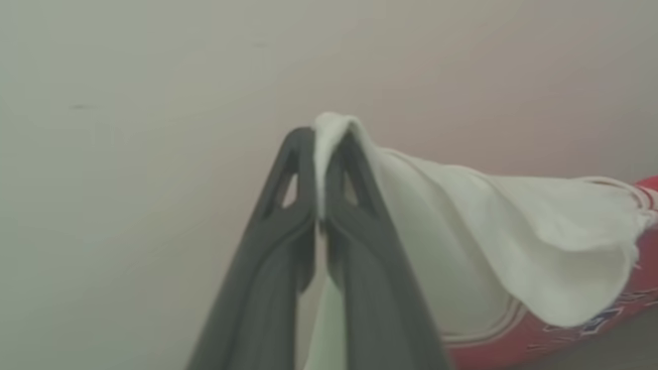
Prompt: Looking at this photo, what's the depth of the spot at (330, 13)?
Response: approximately 31.3cm

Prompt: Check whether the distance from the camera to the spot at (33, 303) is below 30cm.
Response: nope

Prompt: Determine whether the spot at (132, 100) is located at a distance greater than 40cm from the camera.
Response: nope

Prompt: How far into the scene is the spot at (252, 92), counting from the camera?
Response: approximately 33.0cm

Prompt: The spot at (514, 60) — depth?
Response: approximately 35.8cm

